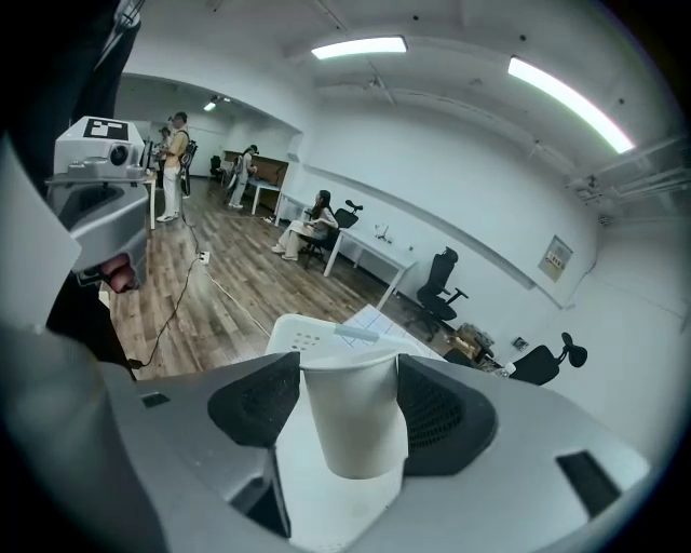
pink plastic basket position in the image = No pink plastic basket in view
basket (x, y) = (x=298, y=329)
